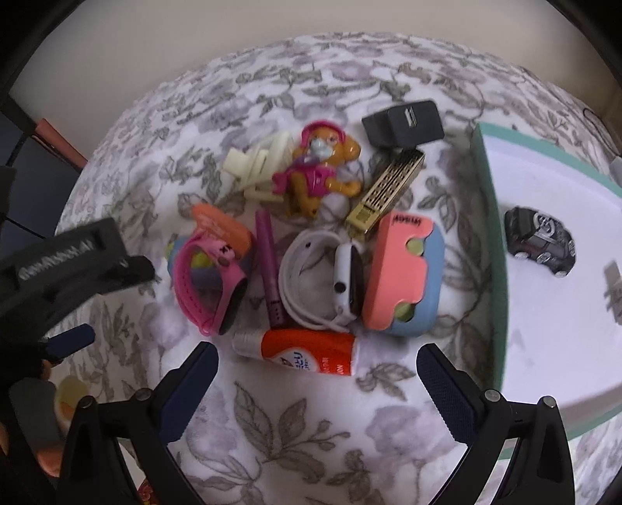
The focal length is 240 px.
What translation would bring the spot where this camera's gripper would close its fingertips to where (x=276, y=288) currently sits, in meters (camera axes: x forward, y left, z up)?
(0.006, 0.023, 0.028)

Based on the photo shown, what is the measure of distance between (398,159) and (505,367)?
14.0 cm

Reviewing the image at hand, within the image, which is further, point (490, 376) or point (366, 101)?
point (366, 101)

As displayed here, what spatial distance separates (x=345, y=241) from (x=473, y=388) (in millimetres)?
112

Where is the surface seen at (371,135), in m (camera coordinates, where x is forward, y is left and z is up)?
(0.155, -0.042, 0.103)

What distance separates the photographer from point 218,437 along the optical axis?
13.0cm

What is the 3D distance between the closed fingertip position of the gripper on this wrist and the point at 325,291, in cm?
3.0

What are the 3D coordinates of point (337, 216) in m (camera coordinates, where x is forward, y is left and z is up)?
(0.157, -0.015, 0.038)

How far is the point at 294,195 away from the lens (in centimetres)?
14.1

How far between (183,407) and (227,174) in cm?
18.9

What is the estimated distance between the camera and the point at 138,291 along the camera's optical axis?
0.18 m

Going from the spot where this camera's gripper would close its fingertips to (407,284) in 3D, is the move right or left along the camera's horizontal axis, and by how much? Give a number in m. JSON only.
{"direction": "right", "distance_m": 0.047}

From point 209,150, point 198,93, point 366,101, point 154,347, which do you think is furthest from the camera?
point 198,93

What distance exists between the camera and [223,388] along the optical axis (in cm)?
14.0

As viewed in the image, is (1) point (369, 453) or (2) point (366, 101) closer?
(1) point (369, 453)

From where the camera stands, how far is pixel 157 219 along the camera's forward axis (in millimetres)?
200

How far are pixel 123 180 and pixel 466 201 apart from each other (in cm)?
41.9

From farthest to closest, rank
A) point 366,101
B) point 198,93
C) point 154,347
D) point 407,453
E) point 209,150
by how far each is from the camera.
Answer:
point 198,93
point 209,150
point 366,101
point 154,347
point 407,453

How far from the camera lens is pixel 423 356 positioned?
0.320 feet

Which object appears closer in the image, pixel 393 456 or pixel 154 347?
pixel 393 456

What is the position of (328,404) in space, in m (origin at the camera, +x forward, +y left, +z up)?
(0.125, -0.008, -0.077)

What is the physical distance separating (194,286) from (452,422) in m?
0.17

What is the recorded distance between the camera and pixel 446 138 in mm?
156

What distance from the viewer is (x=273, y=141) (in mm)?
153

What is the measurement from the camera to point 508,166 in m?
0.14

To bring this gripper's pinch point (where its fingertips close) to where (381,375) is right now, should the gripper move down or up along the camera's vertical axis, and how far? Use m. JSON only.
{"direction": "down", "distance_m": 0.022}

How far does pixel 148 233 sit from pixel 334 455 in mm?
250
